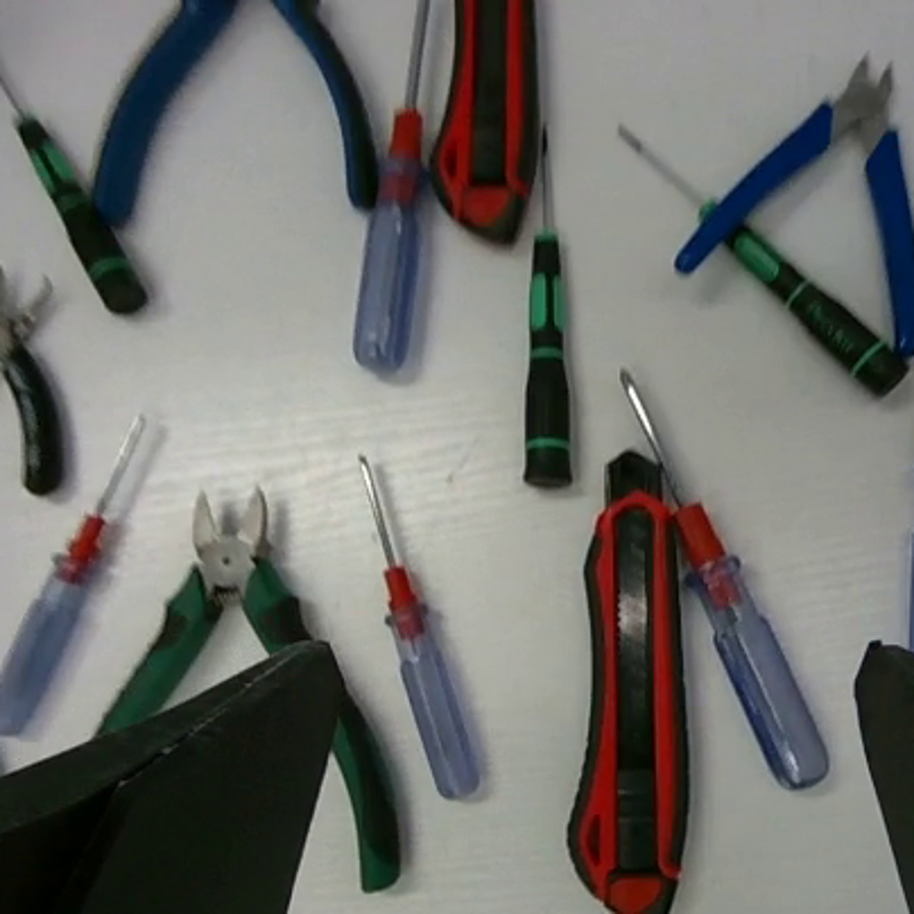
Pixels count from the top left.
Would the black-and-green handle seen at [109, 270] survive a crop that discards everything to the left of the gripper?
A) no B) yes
A)
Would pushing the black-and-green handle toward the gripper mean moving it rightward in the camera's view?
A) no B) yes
B)
